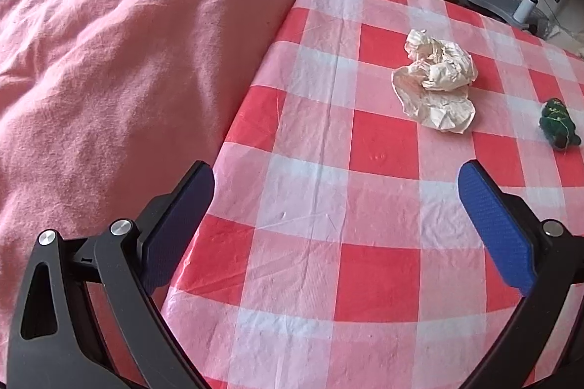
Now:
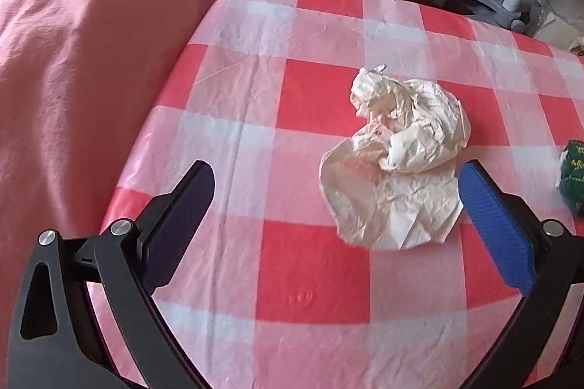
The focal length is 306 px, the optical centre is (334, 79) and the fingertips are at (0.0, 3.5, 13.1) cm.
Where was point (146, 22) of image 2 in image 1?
out of view
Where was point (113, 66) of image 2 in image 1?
[248, 11]
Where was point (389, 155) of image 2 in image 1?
[429, 77]
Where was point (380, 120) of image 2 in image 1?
[423, 60]
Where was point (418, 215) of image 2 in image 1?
[446, 113]
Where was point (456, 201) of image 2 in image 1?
[469, 113]
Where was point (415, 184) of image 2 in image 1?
[443, 101]
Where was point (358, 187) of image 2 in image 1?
[411, 94]
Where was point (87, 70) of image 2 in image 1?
[231, 10]
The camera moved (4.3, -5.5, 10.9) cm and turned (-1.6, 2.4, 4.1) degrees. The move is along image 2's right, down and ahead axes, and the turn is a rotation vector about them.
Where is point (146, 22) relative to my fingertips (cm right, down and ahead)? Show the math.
In image 1: out of view, so can't triangulate
Depth by eye ≈ 18.2 cm
Right of the camera ≈ -13.2 cm
Down from the camera ≈ -3.9 cm
Offset = (right, down, depth) - fingertips = (-13.2, -3.9, 18.2) - (0.0, 3.5, 13.1) = (-13.2, -7.4, 5.1) cm
Between the fingers? no
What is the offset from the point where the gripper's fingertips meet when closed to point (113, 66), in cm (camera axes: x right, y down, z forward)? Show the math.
In image 1: (248, 11)
Lens distortion: too large to triangulate
Depth by eye ≈ 15.4 cm
Right of the camera ≈ -13.8 cm
Down from the camera ≈ -0.8 cm
Offset = (right, down, depth) - fingertips = (-13.8, -0.8, 15.4) - (0.0, 3.5, 13.1) = (-13.8, -4.3, 2.3) cm
Between the fingers? no
